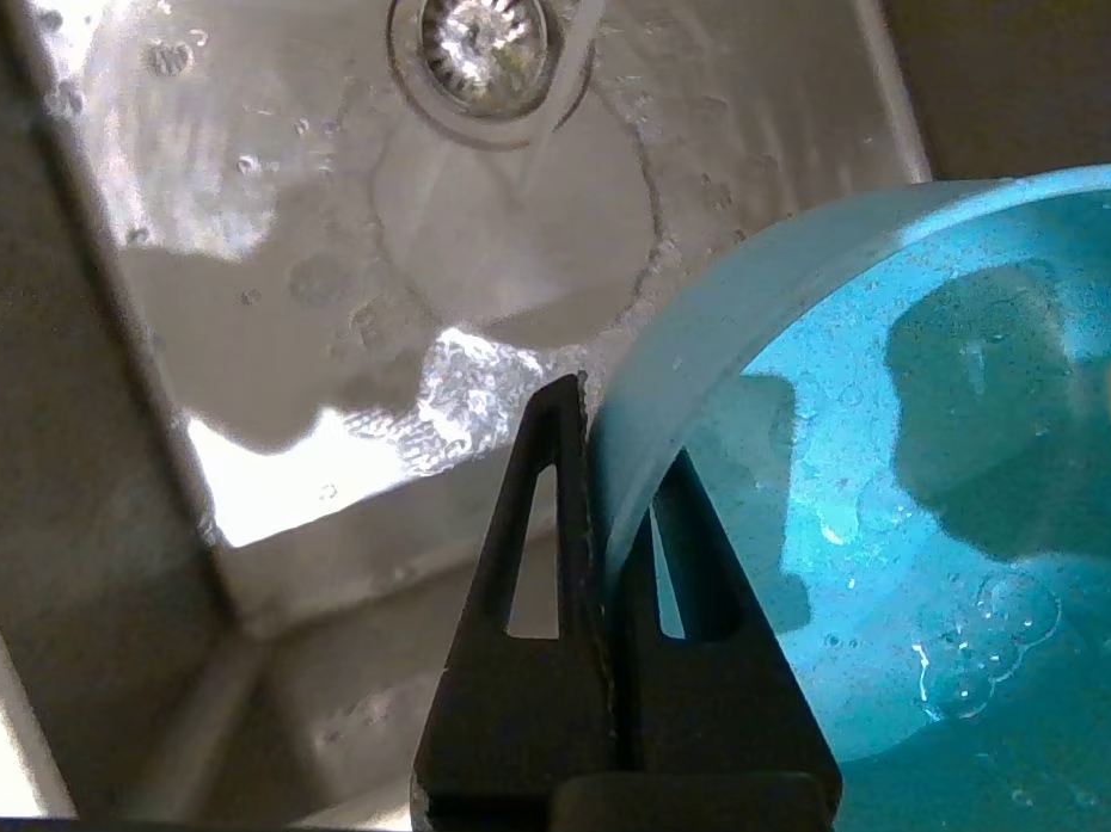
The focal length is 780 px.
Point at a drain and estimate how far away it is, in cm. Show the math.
Position in the image: (476, 49)
Endpoints: (394, 74), (552, 74)
Apparent size = 552 - 394 = 158 px
Actual size ≈ 9.1 cm
Depth = focal length · actual size / apparent size = 780 · 9.1 / 158 = 44.9 cm
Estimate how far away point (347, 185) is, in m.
0.425
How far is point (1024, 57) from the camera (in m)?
0.399
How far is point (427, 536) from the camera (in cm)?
43.3
